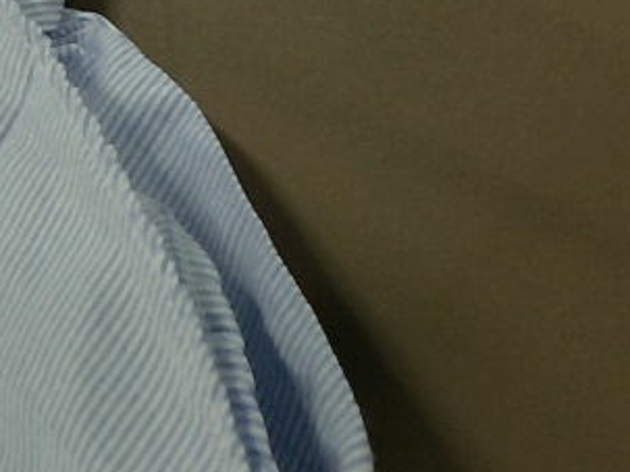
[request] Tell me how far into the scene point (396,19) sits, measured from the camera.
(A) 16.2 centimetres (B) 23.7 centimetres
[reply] (B) 23.7 centimetres
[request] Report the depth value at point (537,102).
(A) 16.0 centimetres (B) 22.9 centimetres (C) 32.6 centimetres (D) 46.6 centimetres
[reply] (B) 22.9 centimetres
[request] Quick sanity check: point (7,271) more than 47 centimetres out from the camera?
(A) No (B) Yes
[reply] (A) No
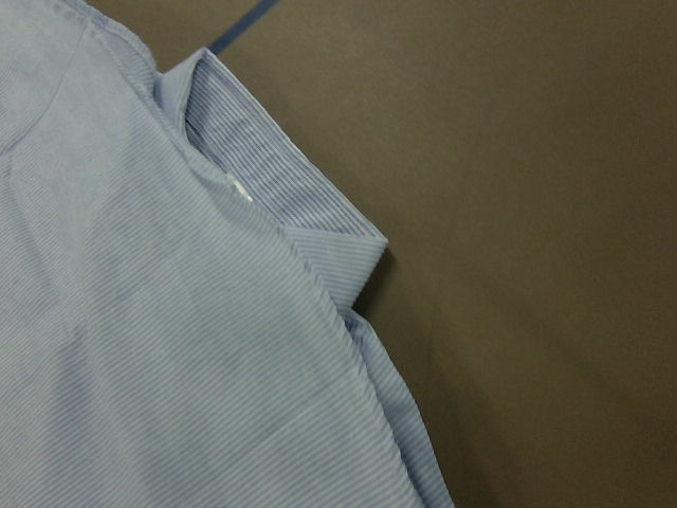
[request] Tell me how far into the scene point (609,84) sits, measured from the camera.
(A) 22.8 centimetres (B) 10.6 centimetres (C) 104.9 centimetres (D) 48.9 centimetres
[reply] (A) 22.8 centimetres
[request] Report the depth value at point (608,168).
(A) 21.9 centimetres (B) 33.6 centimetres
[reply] (A) 21.9 centimetres
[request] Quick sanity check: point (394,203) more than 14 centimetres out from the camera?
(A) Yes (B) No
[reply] (A) Yes
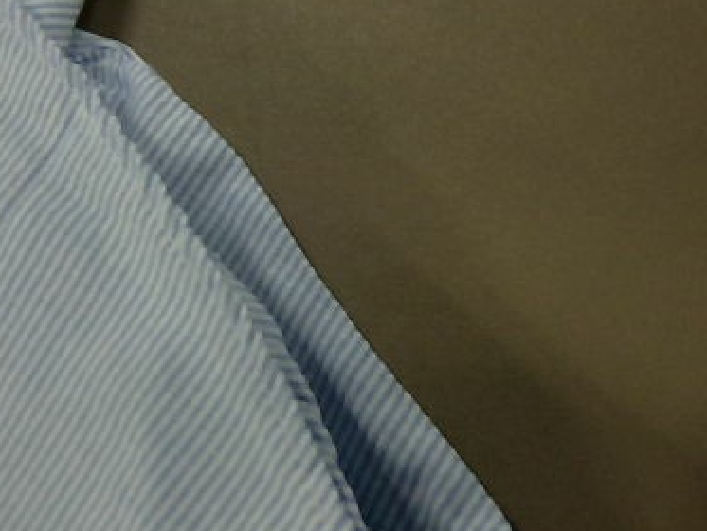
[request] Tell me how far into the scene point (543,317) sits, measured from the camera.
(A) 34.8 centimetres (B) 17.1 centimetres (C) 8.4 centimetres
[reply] (B) 17.1 centimetres
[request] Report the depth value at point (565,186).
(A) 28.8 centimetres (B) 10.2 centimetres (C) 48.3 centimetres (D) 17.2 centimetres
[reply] (D) 17.2 centimetres
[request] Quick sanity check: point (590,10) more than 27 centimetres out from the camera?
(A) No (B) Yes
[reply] (A) No
